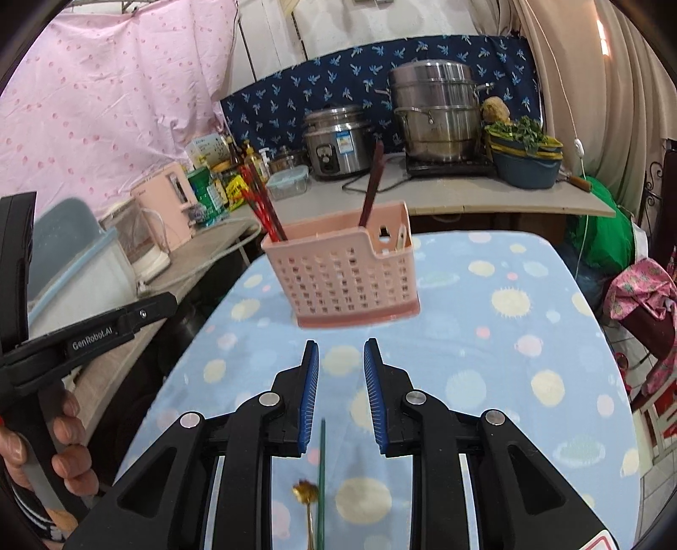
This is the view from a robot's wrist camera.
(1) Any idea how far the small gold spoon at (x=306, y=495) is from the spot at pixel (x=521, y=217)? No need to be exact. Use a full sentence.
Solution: A straight line from the small gold spoon at (x=306, y=495) to the spot at pixel (x=521, y=217) would be 79 cm long.
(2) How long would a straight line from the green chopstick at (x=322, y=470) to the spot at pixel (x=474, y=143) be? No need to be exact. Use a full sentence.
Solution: The 3D distance between the green chopstick at (x=322, y=470) and the spot at pixel (x=474, y=143) comes to 87 cm.
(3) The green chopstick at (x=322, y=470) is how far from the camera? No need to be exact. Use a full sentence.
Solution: In camera coordinates, the green chopstick at (x=322, y=470) has a depth of 22 cm.
